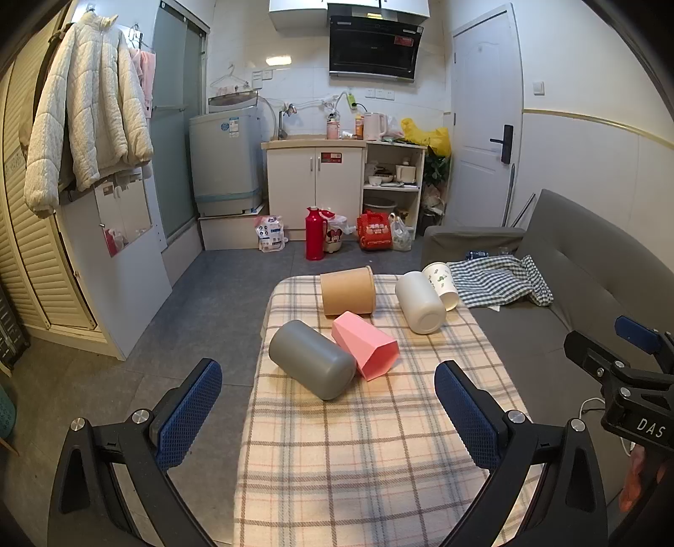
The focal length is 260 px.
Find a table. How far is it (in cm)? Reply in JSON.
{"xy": [362, 463], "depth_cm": 24.4}
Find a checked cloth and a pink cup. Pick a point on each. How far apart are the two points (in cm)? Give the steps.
Checked cloth: at (501, 280), depth ≈ 86.3 cm
Pink cup: at (364, 344), depth ≈ 33.2 cm
Gap across the image ≈ 65.4 cm
Depth gap = 86.3 − 33.2 = 53.1 cm
Straight-line distance = √(gap across the image² + depth gap²) = √(65.4² + 53.1²) = 84.2 cm
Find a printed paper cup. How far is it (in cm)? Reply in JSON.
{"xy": [441, 285], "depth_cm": 46.0}
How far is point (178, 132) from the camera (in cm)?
134.9
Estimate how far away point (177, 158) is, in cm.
141.1
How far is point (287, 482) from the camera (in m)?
0.222
